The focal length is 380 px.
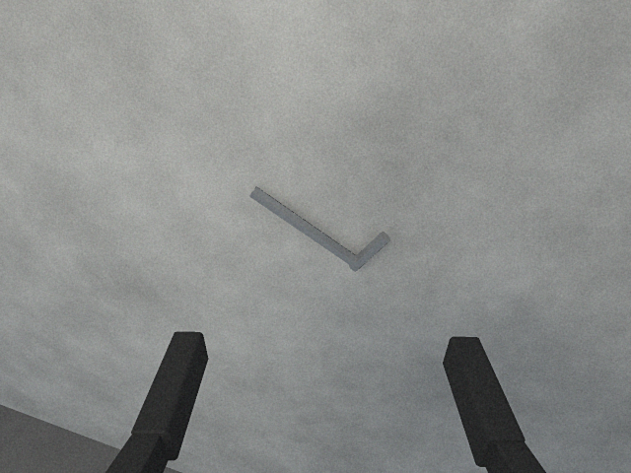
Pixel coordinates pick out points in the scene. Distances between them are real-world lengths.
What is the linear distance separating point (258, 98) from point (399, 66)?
57 millimetres

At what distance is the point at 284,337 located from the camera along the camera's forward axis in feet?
0.791

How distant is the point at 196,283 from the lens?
0.229 meters

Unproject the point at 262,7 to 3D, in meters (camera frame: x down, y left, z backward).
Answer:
(-0.083, 0.019, -0.137)

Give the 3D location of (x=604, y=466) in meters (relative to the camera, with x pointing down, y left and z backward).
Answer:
(0.152, -0.191, -0.250)

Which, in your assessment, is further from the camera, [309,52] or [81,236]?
[81,236]

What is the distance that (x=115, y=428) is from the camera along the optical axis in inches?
14.72

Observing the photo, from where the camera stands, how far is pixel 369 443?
11.58 inches

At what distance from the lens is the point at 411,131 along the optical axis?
0.496 ft

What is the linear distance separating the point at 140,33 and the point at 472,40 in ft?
0.414

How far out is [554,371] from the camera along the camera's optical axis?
211 mm

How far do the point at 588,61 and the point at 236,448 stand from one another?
1.223 ft

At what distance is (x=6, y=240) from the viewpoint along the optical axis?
0.795 feet

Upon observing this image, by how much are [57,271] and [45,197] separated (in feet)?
0.199

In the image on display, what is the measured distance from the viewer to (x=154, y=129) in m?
0.174

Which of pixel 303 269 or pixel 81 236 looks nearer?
pixel 303 269

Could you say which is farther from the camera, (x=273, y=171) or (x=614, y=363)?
(x=614, y=363)
